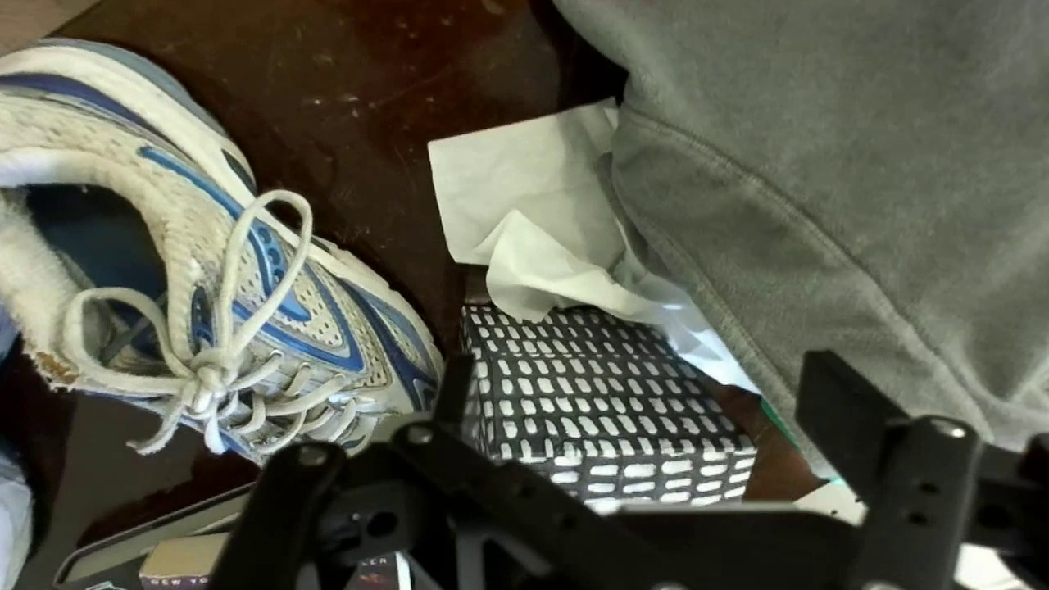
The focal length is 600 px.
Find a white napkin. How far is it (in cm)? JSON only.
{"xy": [529, 222], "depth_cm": 30.7}
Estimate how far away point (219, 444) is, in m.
0.260
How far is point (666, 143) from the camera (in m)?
0.242
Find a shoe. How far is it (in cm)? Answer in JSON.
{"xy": [285, 355], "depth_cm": 25.1}
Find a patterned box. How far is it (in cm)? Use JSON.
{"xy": [592, 408], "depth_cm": 25.2}
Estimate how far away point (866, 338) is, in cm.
22.1
